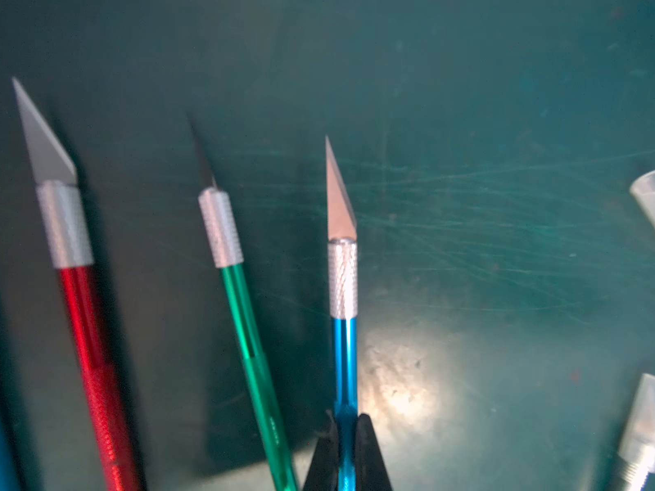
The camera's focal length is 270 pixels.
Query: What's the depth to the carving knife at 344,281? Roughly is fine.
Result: Approx. 9 centimeters
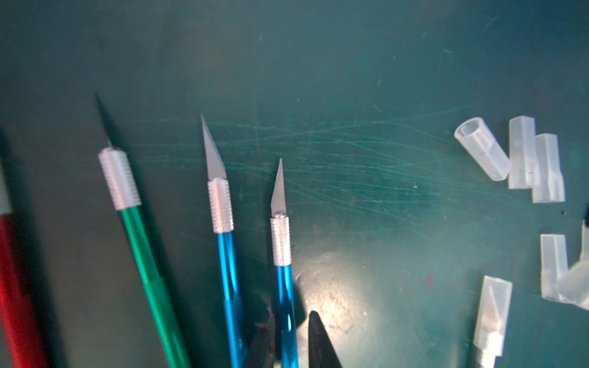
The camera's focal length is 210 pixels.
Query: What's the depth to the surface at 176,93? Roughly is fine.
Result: Approx. 8 centimeters
